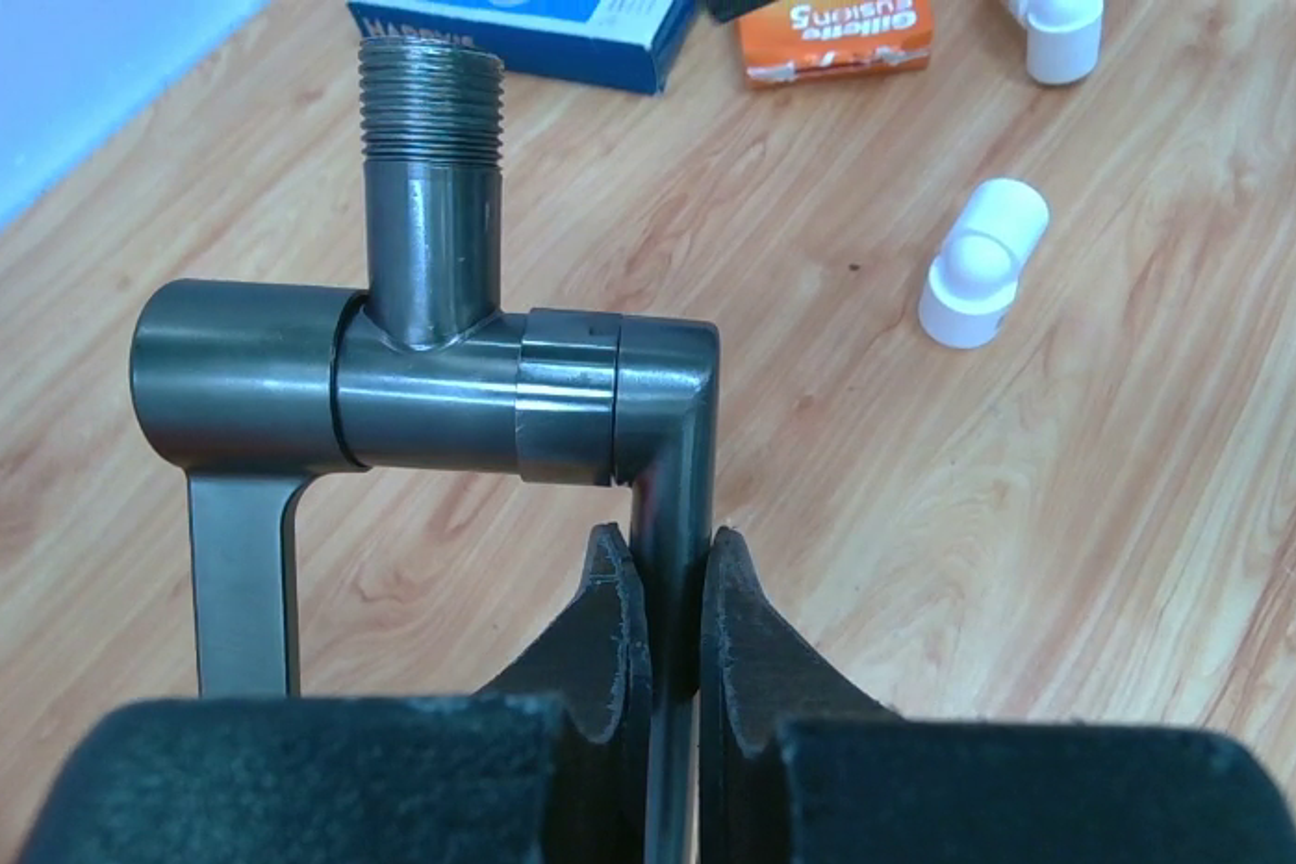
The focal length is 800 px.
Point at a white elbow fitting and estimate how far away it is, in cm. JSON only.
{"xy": [1055, 56], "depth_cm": 39.9}
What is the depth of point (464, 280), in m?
0.114
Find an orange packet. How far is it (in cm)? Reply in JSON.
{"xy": [811, 38], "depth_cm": 41.8}
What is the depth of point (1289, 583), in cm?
30.6
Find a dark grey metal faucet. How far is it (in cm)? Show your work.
Location: (297, 381)
Edge pixels: (146, 432), (712, 476)
Span in pixels = √((712 − 146)² + (476 − 432)²) = 568 px
Actual span ≈ 8.1 cm
Depth = focal length × actual span ÷ span in pixels = 800 × 8.1 ÷ 568 = 11.4 cm
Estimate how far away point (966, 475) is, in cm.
33.7
